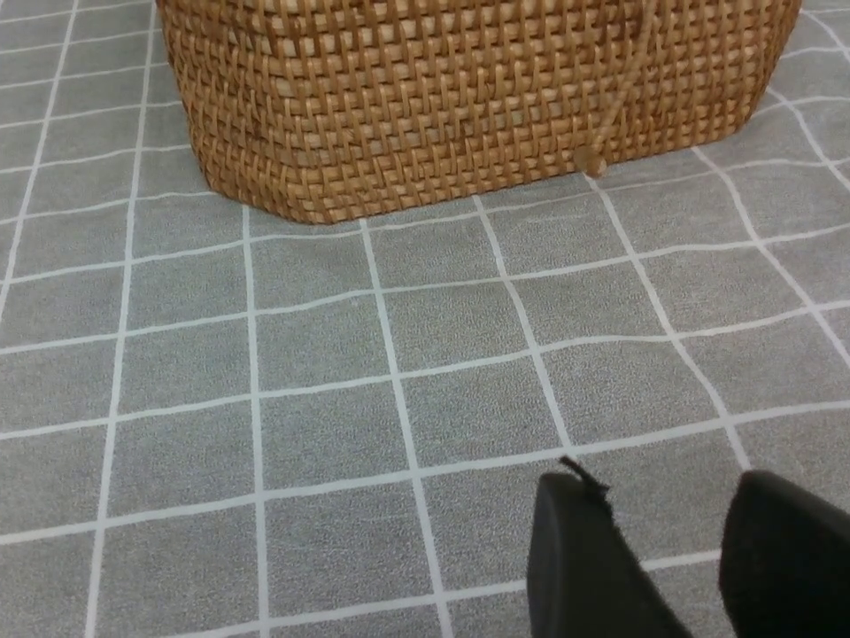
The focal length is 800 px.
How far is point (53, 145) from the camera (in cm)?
38.9
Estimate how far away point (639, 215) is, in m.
0.316
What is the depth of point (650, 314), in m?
0.279
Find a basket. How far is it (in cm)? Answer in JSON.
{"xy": [374, 107], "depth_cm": 29.3}
